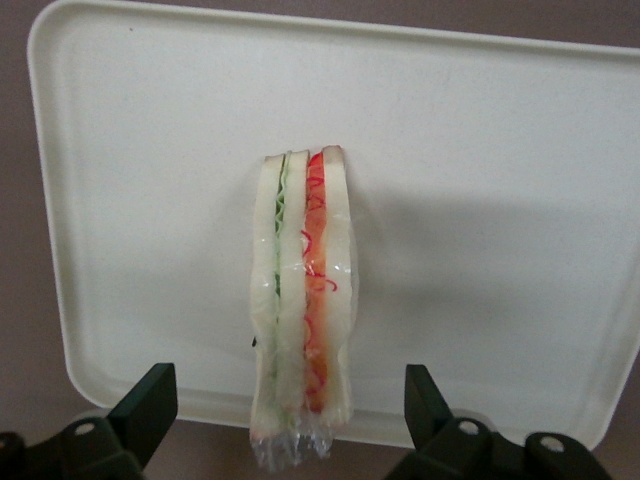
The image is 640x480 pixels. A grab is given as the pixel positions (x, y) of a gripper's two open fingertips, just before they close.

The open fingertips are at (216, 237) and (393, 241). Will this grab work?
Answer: Yes

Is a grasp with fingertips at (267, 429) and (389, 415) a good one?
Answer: No

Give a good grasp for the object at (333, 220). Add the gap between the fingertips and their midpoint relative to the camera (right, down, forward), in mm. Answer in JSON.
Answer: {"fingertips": [[237, 297], [377, 292]], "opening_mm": 70, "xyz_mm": [-8, 25, 191]}

